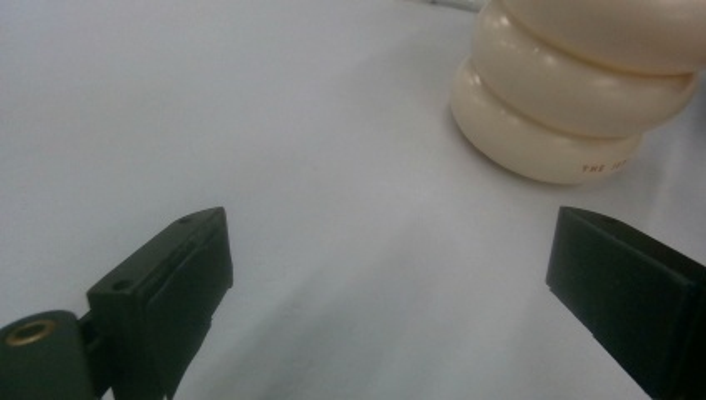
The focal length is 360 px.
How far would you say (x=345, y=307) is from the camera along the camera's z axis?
13.7 centimetres

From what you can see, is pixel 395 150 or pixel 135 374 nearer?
pixel 135 374

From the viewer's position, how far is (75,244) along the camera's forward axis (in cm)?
13.9

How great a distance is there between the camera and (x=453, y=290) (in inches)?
5.79

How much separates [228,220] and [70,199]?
66 millimetres

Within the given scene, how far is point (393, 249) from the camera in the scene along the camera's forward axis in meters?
0.16

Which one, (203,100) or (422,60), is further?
(422,60)

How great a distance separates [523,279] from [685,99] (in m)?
0.10

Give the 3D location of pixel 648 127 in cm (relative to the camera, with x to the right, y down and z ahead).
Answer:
(12.8, -3.2, 15.6)

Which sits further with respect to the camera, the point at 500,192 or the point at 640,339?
the point at 500,192

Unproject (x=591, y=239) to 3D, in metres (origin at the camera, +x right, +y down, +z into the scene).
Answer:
(0.048, 0.008, 0.072)

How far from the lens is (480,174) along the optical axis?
191 millimetres

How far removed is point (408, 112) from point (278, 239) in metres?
0.11

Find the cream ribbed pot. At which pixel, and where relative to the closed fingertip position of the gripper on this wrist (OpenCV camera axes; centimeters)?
(550, 142), offset (8.2, -3.4, 5.4)

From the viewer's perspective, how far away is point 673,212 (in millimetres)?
192

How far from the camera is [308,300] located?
0.14 m

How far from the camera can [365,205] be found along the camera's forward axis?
6.63 inches

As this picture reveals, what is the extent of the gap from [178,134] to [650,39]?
7.89 inches
